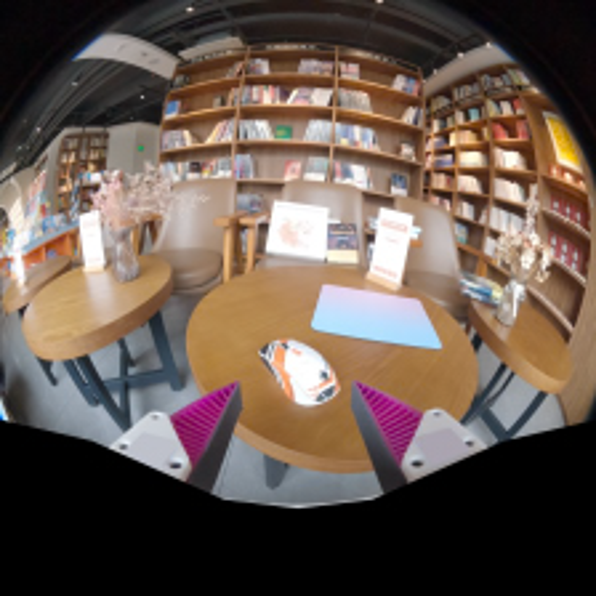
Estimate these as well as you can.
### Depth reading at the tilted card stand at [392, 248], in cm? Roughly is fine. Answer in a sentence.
From the viewpoint of this photo, the tilted card stand at [392, 248] is 60 cm away.

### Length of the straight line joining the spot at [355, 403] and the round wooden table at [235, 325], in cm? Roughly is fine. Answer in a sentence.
Going straight from the spot at [355, 403] to the round wooden table at [235, 325] covers 30 cm.

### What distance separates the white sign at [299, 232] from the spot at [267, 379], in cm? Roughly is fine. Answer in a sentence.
Taking depth into account, the white sign at [299, 232] and the spot at [267, 379] are 92 cm apart.

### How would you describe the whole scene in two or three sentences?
A wide, fisheye view shows a bookshop-like seating area with round wooden tables, brown chairs and tall wooden shelves filled with books. On the middle table are a white, orange and black computer mouse, a flat pink-to-blue mat and some upright cards, while vases of dried flowers stand on the side tables. Two gripper jaws with ridged magenta pads extend into the view from below.

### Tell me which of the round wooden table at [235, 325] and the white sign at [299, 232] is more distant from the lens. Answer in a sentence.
Seen from the camera, of the round wooden table at [235, 325] and the white sign at [299, 232] the further one is the white sign.

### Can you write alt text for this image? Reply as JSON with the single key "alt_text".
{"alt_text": "Fisheye view of a gripper with magenta pads in front of a round wooden table, with chairs and tall bookshelves behind it."}

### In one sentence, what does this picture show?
A two-jawed gripper reaches toward a round wooden table in a room lined with full bookshelves.

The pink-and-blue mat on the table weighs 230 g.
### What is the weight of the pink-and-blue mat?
230 g

